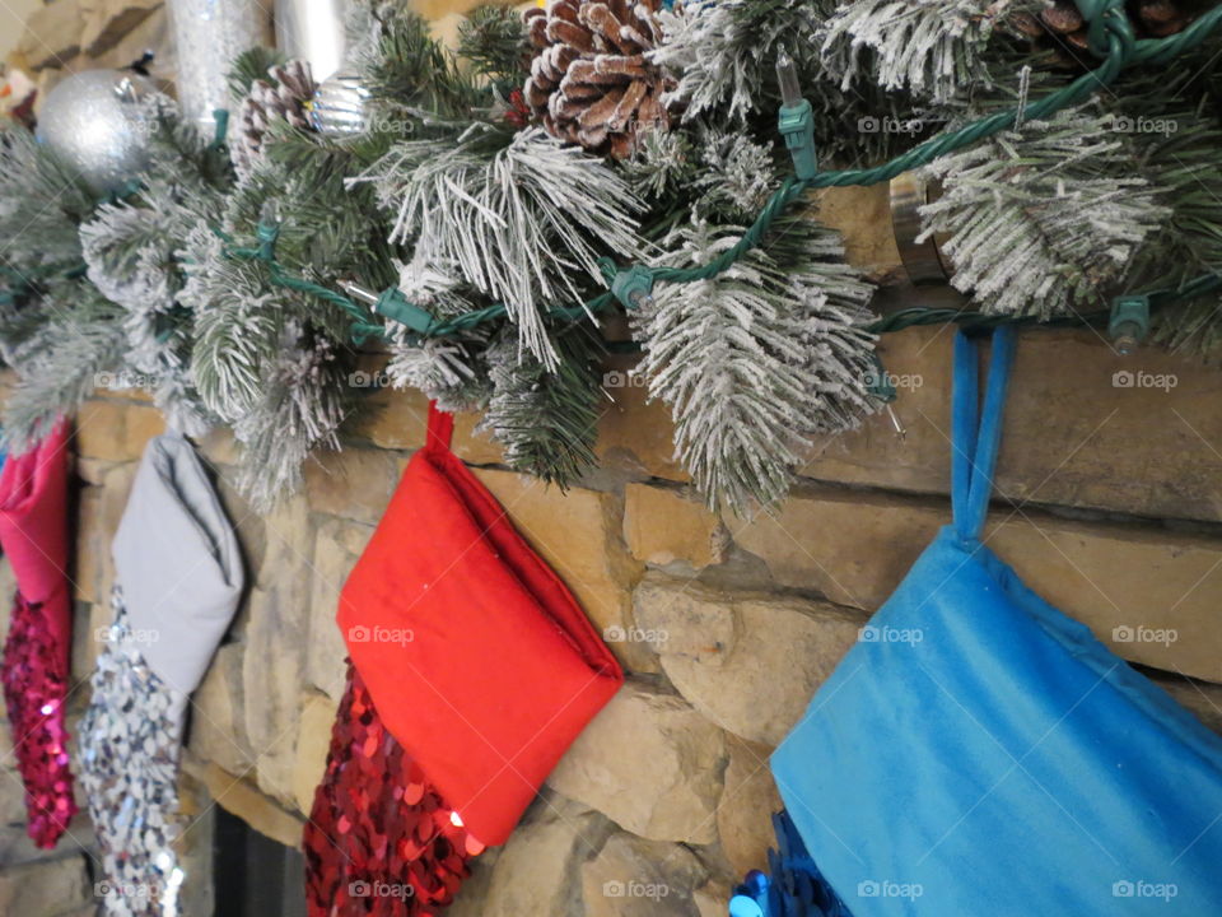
Query: what depth is the silver glitter ornament at <99, 126> at
Result: 666 mm.
Query: Less than 200 mm from the camera: is that where the pine branch at <756, 358> is?
Result: No.
Query: How far does the camera sit from the blue fabric loop?
Result: 429 mm.
Query: Going by depth from the camera, is the pine cone at <270, 108> the nearer one relative to point <563, 181>?
Result: No.
Query: For the log: distance between the pine cone at <270, 108> and the pine branch at <756, 358>?
Result: 313 mm.
Query: how far away is point <1216, 660> from the camera in this shot
Result: 398 mm.
Query: Tell me how far into the scene point <677, 625> sits, measured from the camera.
Result: 537 mm.
Query: Estimate the camera's range to point <316, 153>.
Result: 468 mm.
